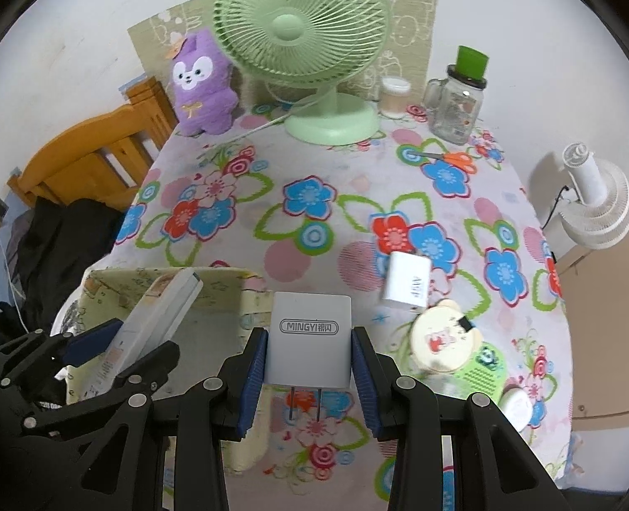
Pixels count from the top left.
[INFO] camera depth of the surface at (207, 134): 44cm
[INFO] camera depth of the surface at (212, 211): 34cm
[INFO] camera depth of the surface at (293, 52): 22cm
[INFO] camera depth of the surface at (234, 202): 35cm
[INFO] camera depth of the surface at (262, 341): 10cm
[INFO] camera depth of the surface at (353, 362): 10cm
